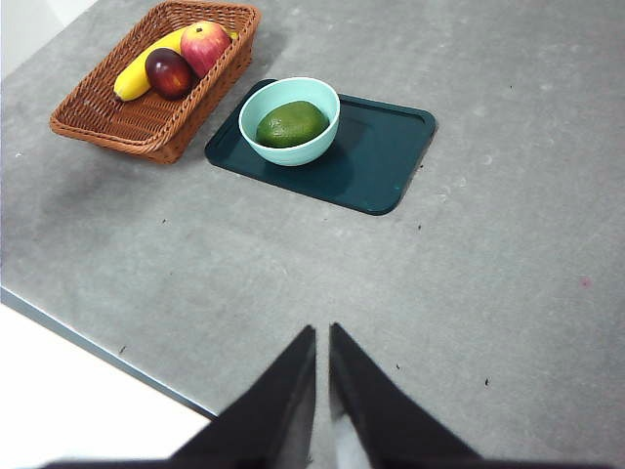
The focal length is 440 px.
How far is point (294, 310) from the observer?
44.1 cm

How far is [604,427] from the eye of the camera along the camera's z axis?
342 millimetres

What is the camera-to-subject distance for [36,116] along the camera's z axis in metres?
0.691

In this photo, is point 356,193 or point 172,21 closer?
point 356,193

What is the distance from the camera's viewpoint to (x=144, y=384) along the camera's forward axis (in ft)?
1.404

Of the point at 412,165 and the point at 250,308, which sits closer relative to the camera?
the point at 250,308

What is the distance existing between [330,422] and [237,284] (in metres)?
0.169

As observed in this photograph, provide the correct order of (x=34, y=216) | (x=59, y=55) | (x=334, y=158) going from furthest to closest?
(x=59, y=55)
(x=34, y=216)
(x=334, y=158)

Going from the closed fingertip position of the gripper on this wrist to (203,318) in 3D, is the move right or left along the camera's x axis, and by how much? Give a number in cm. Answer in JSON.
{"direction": "left", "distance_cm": 12.1}

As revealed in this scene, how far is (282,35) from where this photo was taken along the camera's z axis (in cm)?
70.0

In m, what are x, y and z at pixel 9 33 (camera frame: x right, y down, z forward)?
(-0.543, -0.349, 0.764)

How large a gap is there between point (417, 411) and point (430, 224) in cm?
40.6

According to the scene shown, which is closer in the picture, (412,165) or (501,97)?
(412,165)

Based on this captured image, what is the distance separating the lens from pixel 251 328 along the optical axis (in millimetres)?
437

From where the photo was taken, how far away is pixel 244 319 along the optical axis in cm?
44.4

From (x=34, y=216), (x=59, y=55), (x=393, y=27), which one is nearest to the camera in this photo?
(x=34, y=216)

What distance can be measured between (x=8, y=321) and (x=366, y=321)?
40.0cm

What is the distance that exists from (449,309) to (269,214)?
0.226m

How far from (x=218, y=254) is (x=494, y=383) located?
0.305 metres

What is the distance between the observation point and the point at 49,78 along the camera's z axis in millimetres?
745

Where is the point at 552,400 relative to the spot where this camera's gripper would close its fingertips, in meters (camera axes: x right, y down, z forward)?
(0.187, 0.106, 0.236)

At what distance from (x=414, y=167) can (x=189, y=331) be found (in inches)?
11.98

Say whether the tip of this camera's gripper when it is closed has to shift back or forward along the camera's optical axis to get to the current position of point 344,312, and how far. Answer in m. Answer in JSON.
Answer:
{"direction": "forward", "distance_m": 0.307}

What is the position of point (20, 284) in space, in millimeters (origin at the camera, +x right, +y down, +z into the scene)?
(-350, 60, 516)

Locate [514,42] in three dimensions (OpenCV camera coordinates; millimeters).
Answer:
(264, -259, 602)

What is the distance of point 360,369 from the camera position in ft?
0.308

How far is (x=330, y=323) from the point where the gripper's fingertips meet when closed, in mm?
309
